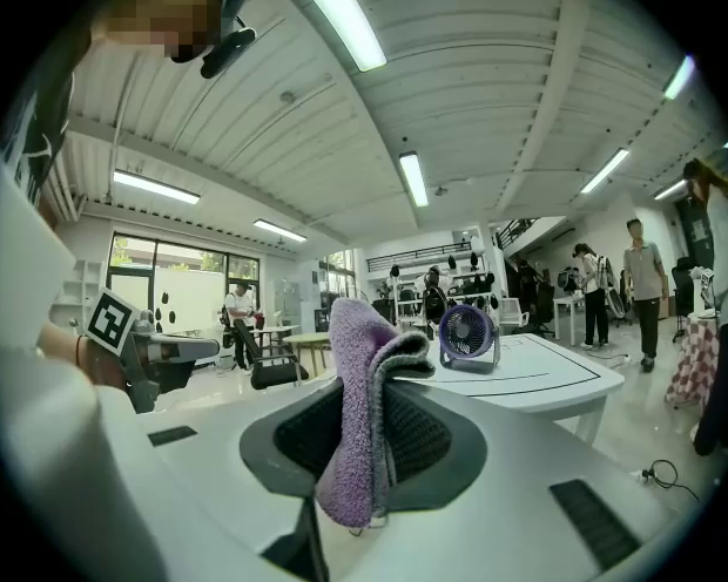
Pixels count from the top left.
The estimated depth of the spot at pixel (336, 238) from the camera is 170.2 in.
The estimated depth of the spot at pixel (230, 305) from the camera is 109.0 in.
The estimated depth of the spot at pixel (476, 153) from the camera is 71.9 in.
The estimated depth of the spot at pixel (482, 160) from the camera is 76.2 in.
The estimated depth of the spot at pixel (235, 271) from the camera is 156.9 in.
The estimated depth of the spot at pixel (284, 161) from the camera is 74.4 in.
